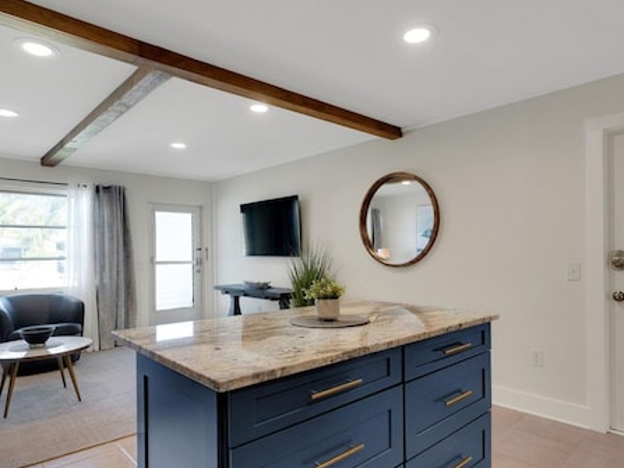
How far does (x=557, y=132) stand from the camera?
2.85 metres

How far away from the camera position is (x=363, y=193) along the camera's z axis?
13.9 feet

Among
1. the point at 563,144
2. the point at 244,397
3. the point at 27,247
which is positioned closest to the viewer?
the point at 244,397

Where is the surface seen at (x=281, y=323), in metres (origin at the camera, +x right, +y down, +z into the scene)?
(-0.14, 0.42, 1.93)

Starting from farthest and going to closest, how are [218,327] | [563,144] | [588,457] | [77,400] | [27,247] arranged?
[27,247], [77,400], [563,144], [588,457], [218,327]

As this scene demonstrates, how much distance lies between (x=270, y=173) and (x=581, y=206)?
3712 mm

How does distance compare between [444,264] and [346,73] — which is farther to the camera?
[444,264]

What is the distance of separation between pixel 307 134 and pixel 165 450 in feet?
10.7

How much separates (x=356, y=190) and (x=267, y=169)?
5.57ft

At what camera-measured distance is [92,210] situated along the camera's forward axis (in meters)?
5.36

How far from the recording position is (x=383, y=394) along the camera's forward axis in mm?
1487

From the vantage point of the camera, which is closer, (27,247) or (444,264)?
(444,264)

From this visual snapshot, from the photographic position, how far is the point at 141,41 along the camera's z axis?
88.7 inches

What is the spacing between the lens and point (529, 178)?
9.79ft

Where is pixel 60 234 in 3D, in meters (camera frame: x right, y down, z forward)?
(-3.13, 0.01, 5.28)

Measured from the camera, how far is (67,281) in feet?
16.9

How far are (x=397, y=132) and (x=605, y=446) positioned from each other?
2802mm

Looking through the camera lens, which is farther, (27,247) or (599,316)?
(27,247)

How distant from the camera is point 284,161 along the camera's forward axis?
5248 mm

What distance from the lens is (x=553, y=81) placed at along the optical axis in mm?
2735

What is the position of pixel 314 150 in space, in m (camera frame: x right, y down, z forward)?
(0.04, -0.94, 4.71)

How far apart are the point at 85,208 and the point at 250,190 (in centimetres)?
208

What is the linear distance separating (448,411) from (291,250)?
3460 millimetres
